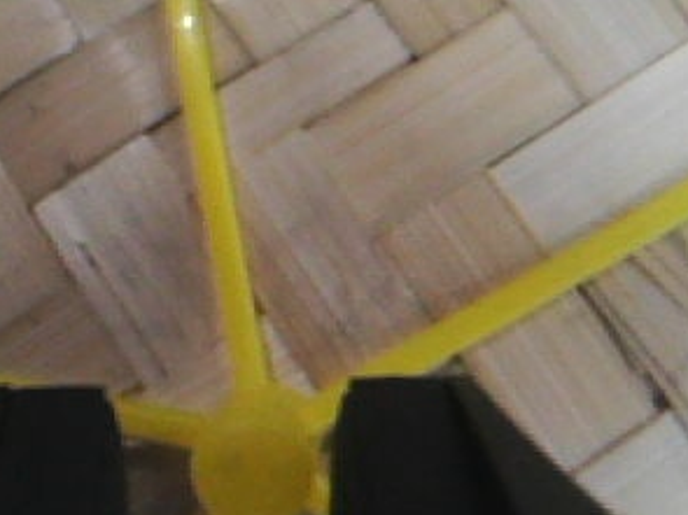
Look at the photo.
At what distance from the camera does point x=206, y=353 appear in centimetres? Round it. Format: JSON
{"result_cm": 14}
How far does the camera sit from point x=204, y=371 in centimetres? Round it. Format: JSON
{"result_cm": 14}
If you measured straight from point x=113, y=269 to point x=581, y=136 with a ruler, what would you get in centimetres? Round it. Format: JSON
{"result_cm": 6}
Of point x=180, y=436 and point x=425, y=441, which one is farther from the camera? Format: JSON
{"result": "point x=180, y=436"}
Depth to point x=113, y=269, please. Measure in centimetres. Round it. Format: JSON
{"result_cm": 14}
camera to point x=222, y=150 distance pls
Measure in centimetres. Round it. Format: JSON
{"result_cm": 14}
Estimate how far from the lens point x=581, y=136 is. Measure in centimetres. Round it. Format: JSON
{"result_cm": 14}
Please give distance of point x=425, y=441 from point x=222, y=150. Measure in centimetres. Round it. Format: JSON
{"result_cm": 5}
